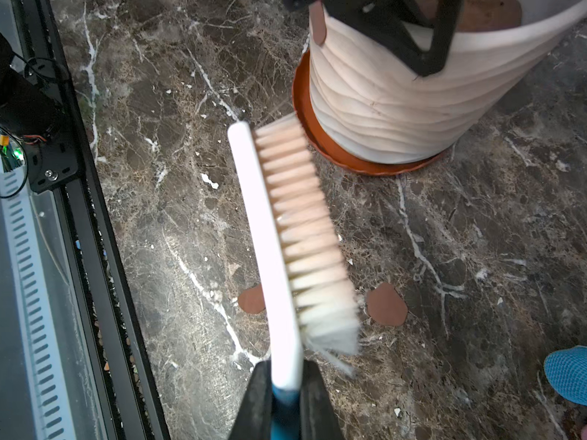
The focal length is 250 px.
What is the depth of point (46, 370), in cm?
28.8
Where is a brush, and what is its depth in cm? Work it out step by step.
Pixel: (309, 292)
Endpoints: (261, 283), (346, 270)
Span in the image = √((346 - 261)² + (283 - 270)²) = 86 px
Real span ≈ 3.0 cm
Depth = focal length · real span / span in the image = 250 · 3.0 / 86 = 8.7 cm
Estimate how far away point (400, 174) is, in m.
0.31
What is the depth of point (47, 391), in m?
0.28
